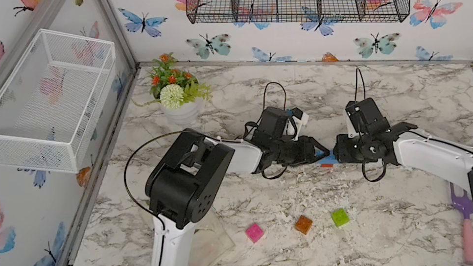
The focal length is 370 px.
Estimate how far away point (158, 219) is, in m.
0.579
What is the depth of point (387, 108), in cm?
112.7
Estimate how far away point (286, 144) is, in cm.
89.7
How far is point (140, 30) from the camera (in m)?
1.170
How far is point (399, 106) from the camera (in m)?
1.128
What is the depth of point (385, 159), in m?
0.713
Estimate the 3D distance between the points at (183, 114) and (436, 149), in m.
0.696
